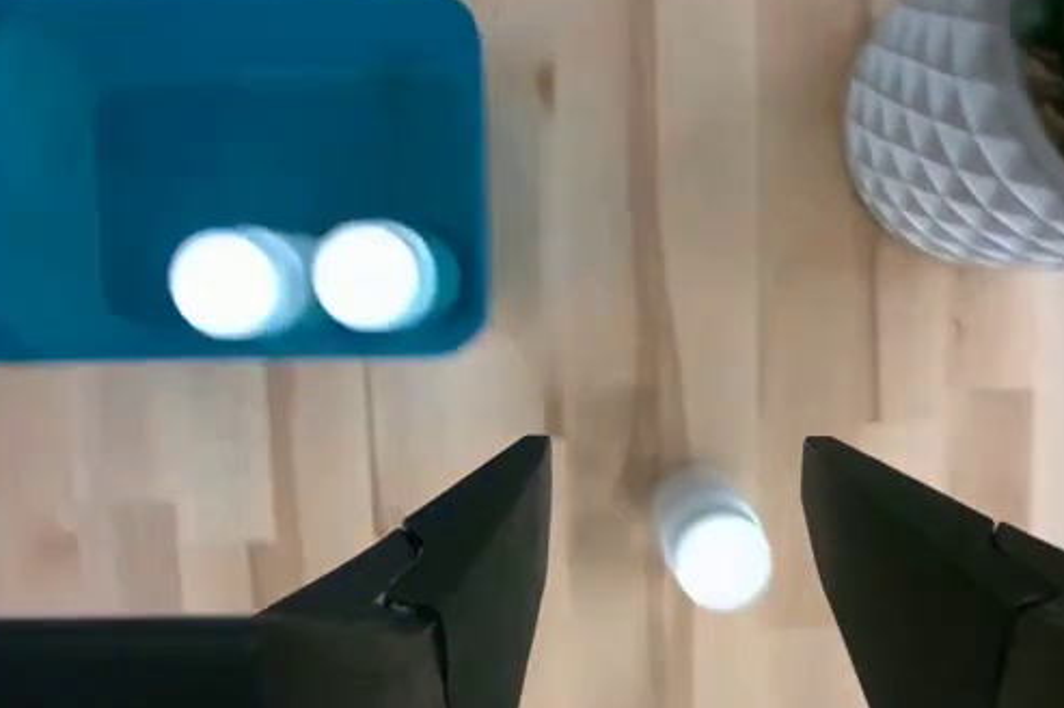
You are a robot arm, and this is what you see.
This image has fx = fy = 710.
Grasp planning: width of the bottle in cm? Leave out the unit.
3.9
